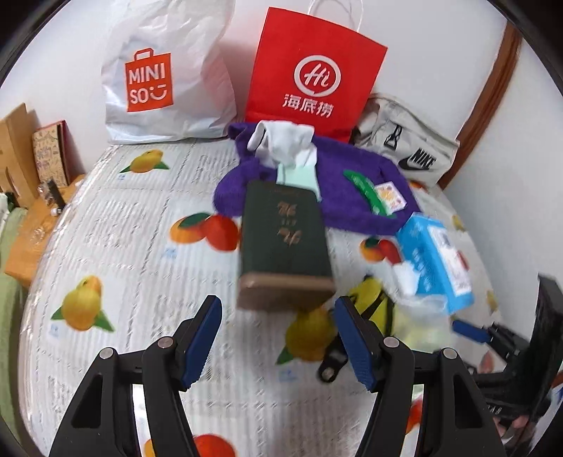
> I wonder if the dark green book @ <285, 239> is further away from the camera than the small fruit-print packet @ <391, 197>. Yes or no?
No.
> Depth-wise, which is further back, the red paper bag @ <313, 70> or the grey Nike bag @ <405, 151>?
The grey Nike bag.
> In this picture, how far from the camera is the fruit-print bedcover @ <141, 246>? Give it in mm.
Approx. 206 mm.
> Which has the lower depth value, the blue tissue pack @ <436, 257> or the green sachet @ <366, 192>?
The blue tissue pack.
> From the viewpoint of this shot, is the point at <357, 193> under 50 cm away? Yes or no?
Yes.
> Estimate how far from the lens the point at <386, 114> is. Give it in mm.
Approx. 369 mm.
